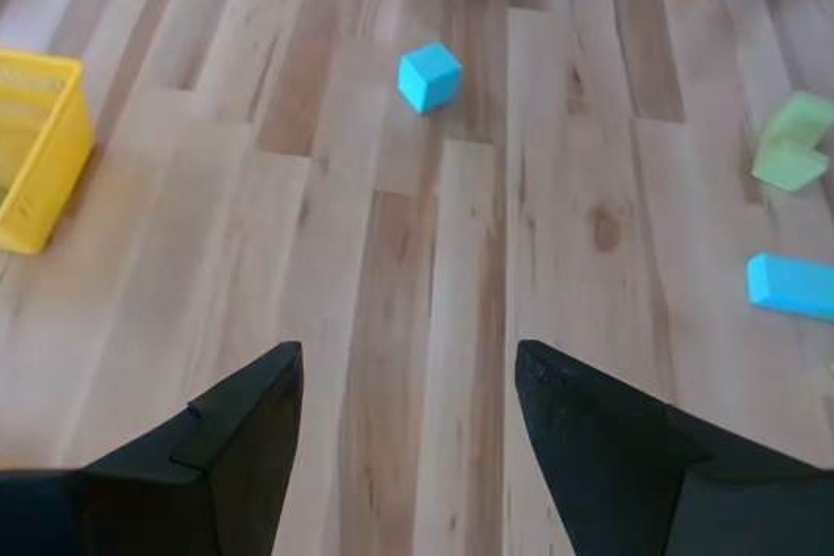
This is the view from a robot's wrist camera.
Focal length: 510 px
<question>Edge to edge, how wide is the teal cube (cm)?</question>
<answer>approximately 4.7 centimetres</answer>
<question>depth from camera for the teal cube
Measure in cm.</question>
<answer>approximately 34.1 centimetres</answer>
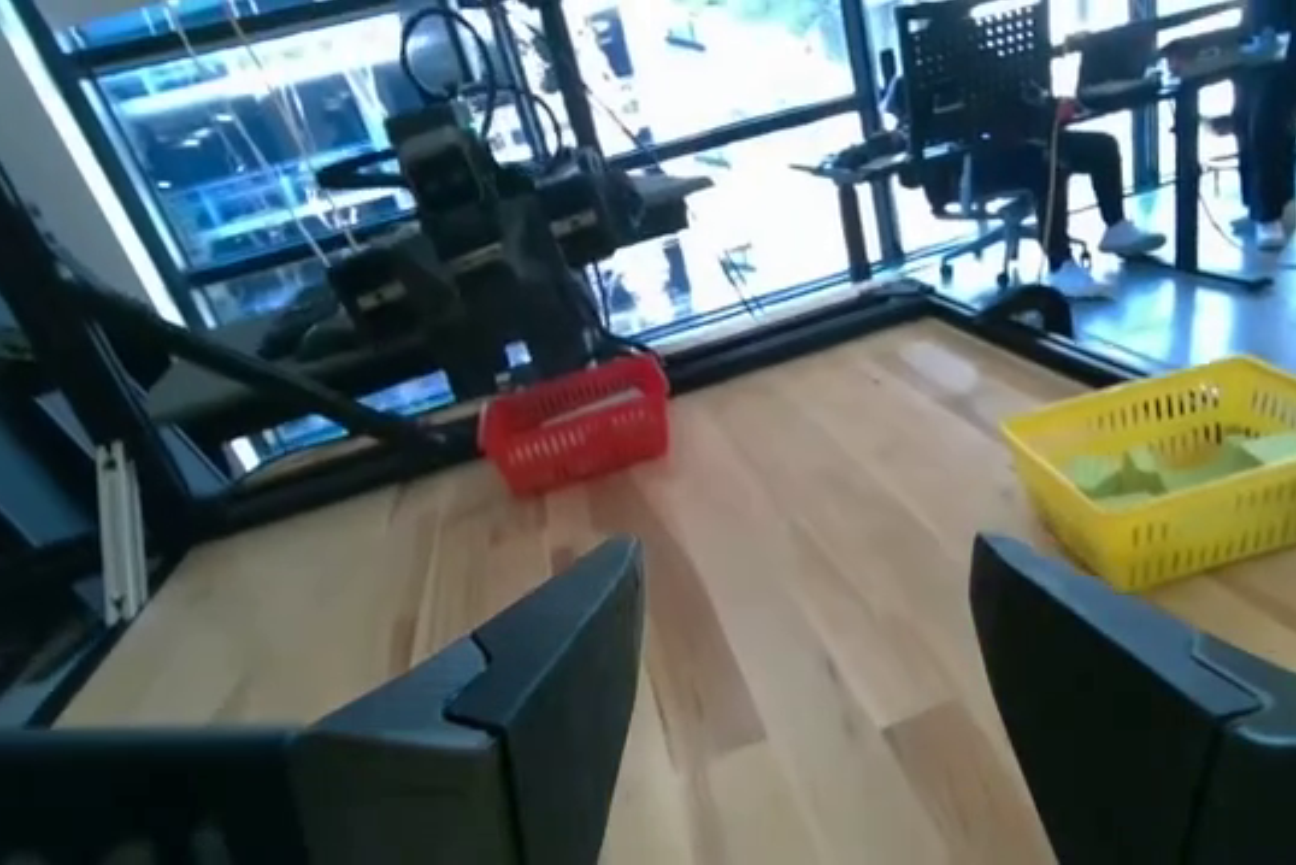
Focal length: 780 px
<question>Edge to edge, how wide is the red bin (cm)?</question>
<answer>approximately 15.0 centimetres</answer>
<question>depth from camera for the red bin
Measure in cm.</question>
<answer>approximately 61.5 centimetres</answer>
